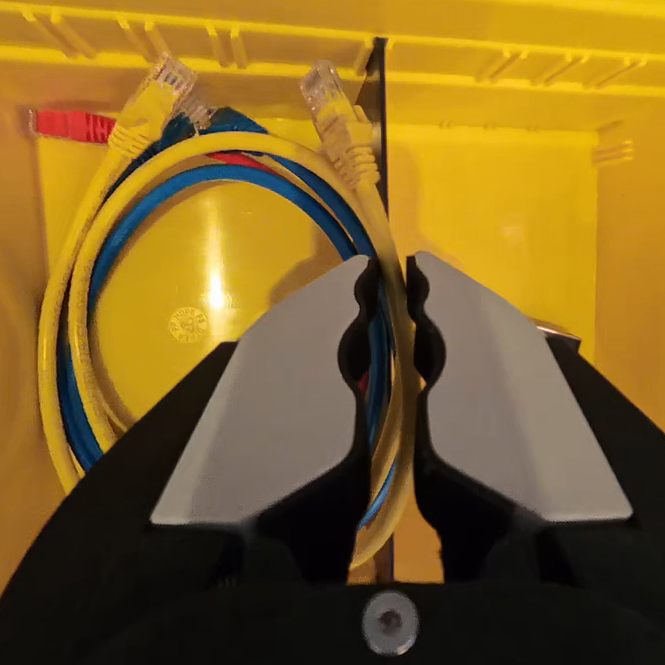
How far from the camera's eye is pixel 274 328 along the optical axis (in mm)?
103

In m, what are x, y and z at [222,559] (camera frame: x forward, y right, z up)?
(0.066, -0.013, -0.028)

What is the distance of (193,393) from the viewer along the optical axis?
0.089m

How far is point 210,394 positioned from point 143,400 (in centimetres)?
15.5

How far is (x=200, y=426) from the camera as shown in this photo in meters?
0.083

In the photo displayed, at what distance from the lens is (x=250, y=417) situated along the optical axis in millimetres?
84

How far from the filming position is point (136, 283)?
22.0 cm

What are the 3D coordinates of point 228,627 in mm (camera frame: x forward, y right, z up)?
(55, -10, -30)

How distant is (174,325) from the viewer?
8.87 inches

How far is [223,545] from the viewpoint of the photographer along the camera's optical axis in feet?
0.220

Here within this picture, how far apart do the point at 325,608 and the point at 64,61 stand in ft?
0.581

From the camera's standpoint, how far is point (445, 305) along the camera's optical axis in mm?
104

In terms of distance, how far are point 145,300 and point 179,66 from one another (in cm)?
10.3

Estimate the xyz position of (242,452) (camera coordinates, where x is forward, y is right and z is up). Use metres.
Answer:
(0.078, -0.013, -0.018)

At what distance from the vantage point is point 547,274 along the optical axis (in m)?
0.236
